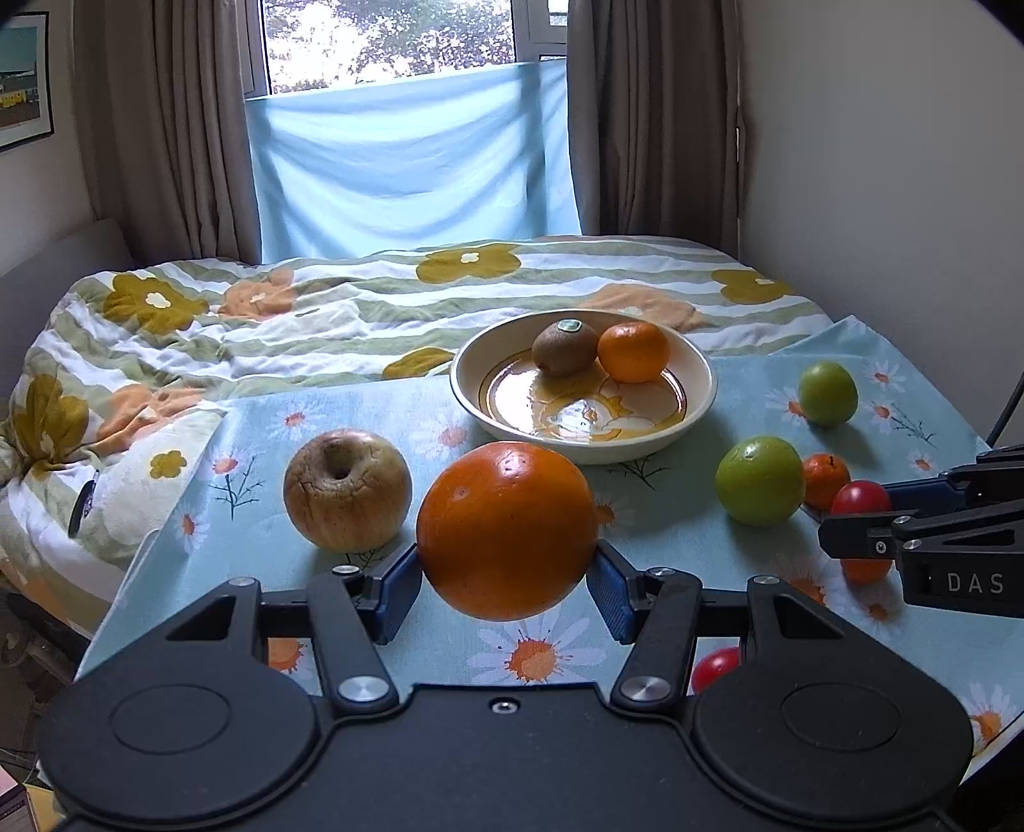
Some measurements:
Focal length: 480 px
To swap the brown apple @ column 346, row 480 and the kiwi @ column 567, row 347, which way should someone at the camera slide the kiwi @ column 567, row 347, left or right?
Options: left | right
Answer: left
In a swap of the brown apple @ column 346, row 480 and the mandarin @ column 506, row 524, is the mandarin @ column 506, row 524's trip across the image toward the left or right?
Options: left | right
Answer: left
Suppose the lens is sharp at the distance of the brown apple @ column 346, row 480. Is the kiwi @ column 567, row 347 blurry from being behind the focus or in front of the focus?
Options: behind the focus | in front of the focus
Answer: behind the focus
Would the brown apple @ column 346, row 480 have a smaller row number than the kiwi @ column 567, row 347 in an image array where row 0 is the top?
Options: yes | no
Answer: no
